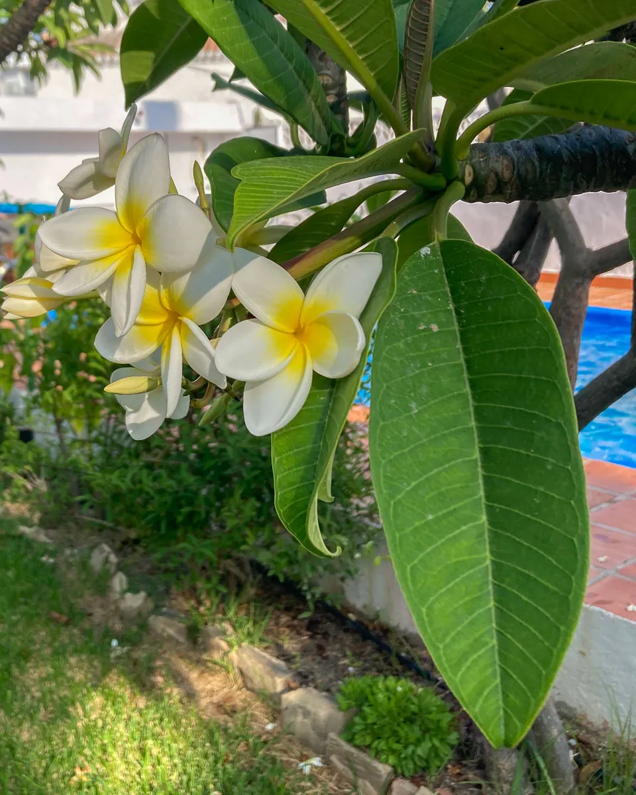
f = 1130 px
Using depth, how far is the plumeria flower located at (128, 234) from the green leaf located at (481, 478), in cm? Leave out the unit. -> 22.5
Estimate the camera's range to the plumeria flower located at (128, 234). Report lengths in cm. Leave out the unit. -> 59.7
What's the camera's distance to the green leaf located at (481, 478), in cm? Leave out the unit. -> 57.3
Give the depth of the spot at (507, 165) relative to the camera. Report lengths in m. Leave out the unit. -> 0.650
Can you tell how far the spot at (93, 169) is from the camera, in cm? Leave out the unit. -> 63.9
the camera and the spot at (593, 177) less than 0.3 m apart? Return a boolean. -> false
